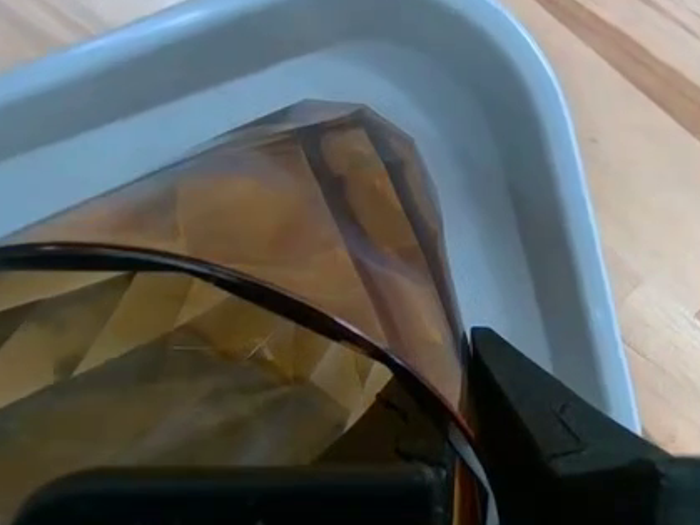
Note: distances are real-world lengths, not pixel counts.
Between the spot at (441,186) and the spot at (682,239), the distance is 3 inches.
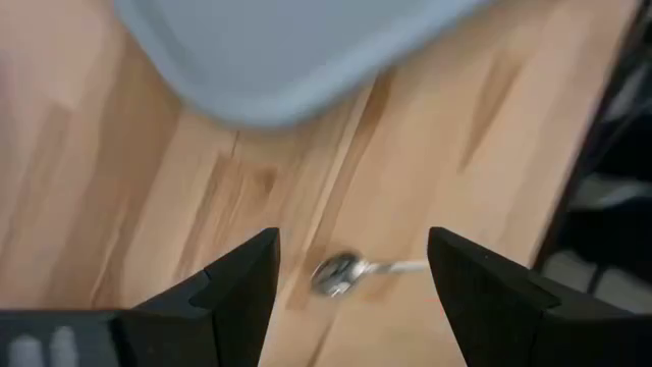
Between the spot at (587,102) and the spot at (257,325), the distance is 15 inches.
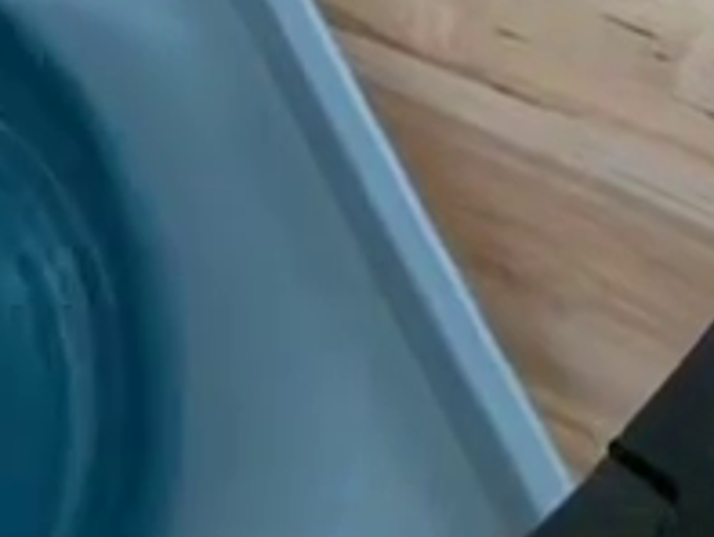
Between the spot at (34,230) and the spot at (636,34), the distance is 6 inches.
